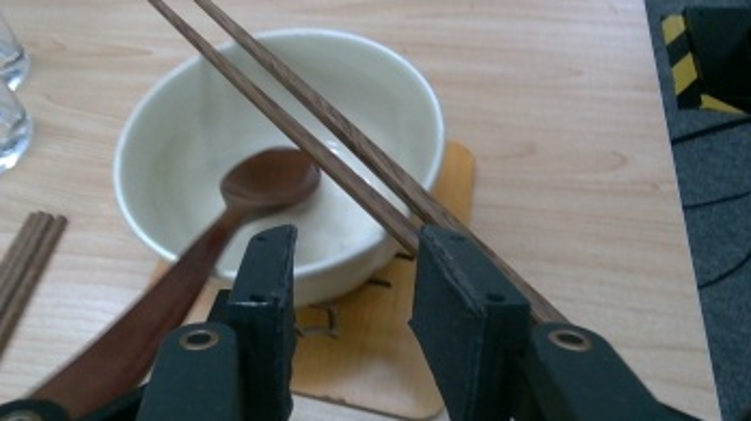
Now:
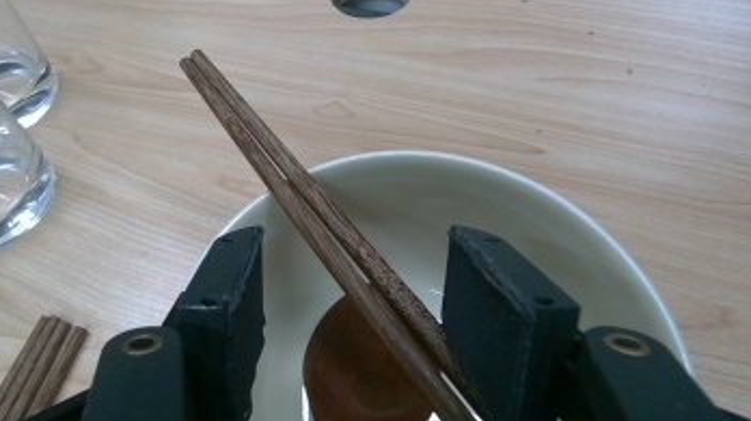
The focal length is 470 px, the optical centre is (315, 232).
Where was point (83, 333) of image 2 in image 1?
[63, 221]
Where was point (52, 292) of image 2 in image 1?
[37, 199]
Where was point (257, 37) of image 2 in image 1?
[190, 12]
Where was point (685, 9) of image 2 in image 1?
out of view
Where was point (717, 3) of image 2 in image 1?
out of view
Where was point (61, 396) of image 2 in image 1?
[49, 264]
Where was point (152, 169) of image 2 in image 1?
[111, 110]
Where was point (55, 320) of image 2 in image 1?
[40, 214]
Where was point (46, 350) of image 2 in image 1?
[35, 234]
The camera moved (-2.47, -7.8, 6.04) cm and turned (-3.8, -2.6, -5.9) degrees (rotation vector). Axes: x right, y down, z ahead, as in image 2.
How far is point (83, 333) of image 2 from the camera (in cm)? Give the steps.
Same point in image 1: (63, 221)
Lens distortion: small
With the camera's turn undone = (63, 221) rotated by (3.8, 2.6, 5.9) degrees = (92, 166)
Shift in y = 166 - 333 = -167 px
Pixels from centre = 166 - 232 = -66 px
Depth = (focal length * move down - pixels from centre * move ahead) / shift = (470 * (-7.8) - (-66) * 6.04) / (-167) = (-3666 - (-398.64)) / (-167) = -3267.36 / (-167) = 19.6 cm
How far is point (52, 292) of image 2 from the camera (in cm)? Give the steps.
Same point in image 1: (37, 199)
Lens distortion: small
With the camera's turn undone = (37, 199) rotated by (3.8, 2.6, 5.9) degrees = (69, 142)
Shift in y = 142 - 292 = -150 px
Pixels from centre = 142 - 232 = -90 px
Depth = (focal length * move down - pixels from centre * move ahead) / shift = (470 * (-7.8) - (-90) * 6.04) / (-150) = (-3666 - (-543.6)) / (-150) = -3122.4 / (-150) = 20.8 cm
